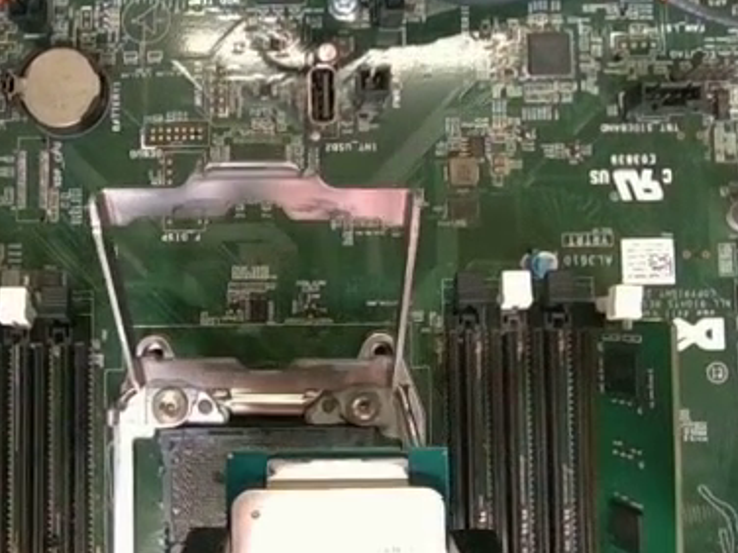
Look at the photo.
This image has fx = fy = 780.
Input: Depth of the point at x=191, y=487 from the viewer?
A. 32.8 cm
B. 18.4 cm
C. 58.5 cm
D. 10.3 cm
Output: B
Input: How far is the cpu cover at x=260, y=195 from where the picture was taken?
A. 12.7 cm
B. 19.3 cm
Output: B
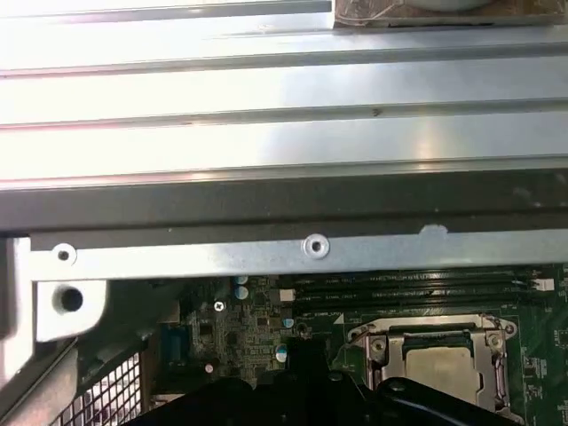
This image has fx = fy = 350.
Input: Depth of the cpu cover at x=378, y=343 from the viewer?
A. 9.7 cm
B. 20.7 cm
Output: B
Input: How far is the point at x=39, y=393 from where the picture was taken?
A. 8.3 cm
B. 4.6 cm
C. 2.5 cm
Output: A
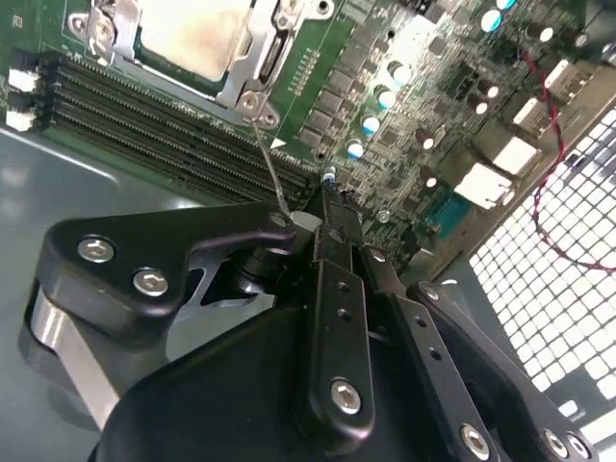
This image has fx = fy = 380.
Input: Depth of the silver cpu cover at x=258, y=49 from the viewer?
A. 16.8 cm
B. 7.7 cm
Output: A
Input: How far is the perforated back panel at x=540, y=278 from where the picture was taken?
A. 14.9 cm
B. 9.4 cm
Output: A
